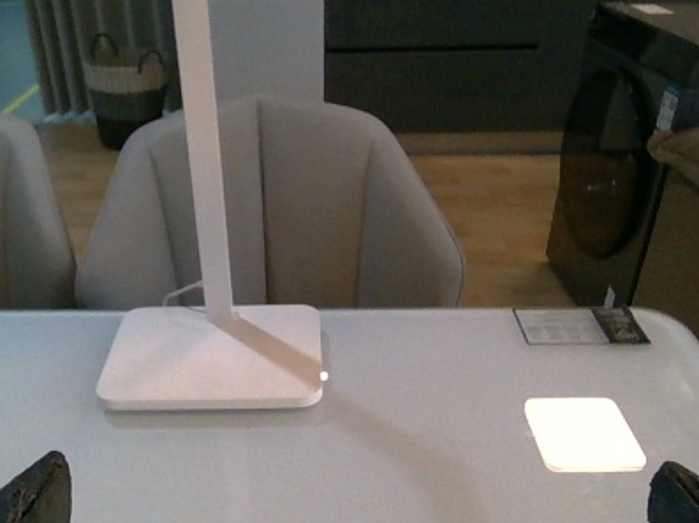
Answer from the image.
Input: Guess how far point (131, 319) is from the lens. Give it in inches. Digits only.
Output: 30.1
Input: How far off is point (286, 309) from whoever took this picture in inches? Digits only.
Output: 31.3
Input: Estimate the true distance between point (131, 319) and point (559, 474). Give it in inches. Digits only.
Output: 18.5
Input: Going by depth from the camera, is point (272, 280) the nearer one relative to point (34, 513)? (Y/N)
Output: N.
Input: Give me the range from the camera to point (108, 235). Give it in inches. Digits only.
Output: 34.1
